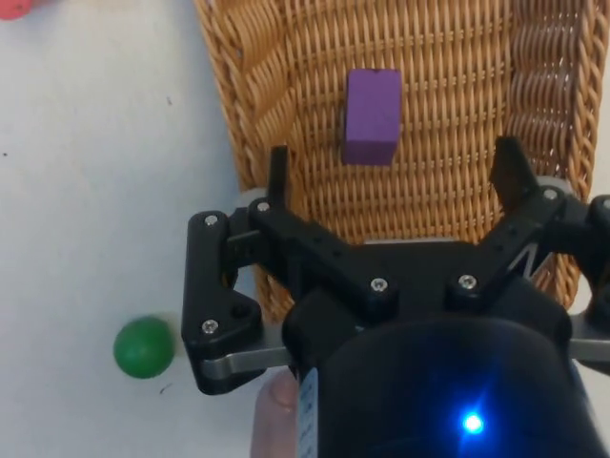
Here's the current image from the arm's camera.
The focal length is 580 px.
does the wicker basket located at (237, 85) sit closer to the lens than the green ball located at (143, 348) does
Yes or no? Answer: yes
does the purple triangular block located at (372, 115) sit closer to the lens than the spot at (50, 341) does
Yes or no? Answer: yes
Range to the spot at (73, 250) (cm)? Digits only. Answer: 41.2
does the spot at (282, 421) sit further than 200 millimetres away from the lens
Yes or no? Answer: yes
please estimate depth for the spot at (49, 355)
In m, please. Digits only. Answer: 0.464
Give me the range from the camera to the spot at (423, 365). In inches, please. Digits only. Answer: 4.3
